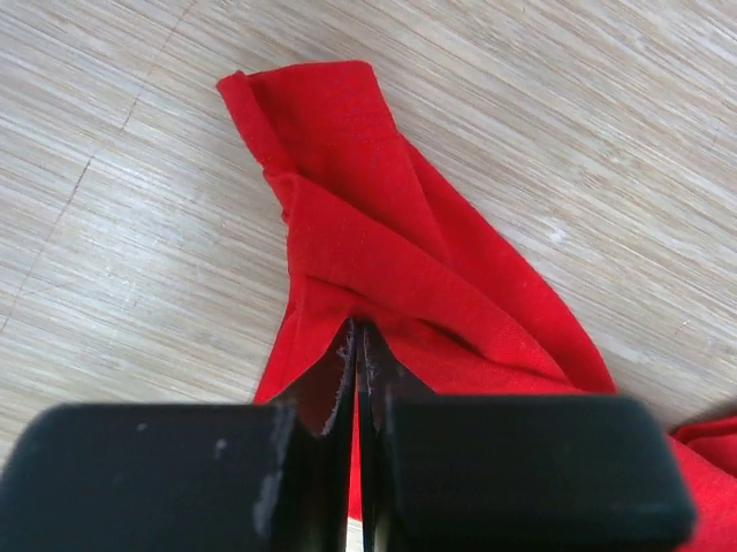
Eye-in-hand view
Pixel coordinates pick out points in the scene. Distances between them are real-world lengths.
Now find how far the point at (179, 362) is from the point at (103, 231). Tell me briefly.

~5.3 cm

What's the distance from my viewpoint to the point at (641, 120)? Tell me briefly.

The camera is 15.5 cm from the point at (641, 120).

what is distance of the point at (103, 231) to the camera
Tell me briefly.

Depth: 15.1 cm.

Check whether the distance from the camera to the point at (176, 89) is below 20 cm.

yes

